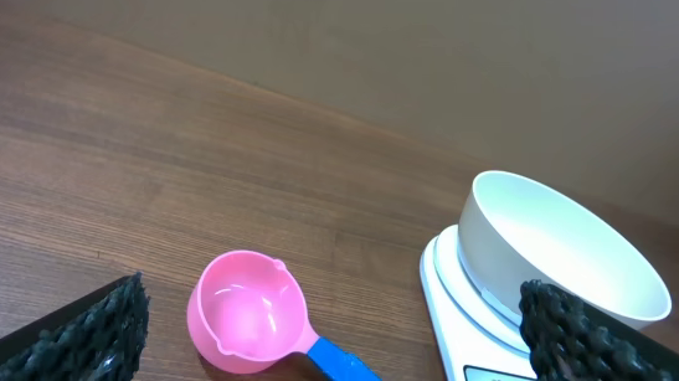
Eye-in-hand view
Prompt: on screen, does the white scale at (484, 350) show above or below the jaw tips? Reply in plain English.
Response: In the photo, the white scale at (484, 350) is below the jaw tips.

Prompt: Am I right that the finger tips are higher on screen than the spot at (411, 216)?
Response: No.

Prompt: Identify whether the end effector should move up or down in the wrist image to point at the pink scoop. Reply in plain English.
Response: Go down.

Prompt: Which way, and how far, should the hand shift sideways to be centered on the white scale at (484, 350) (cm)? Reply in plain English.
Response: Maybe 10.6 cm to the right.

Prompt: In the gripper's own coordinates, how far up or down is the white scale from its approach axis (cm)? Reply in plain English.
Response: Jog 18.8 cm down.

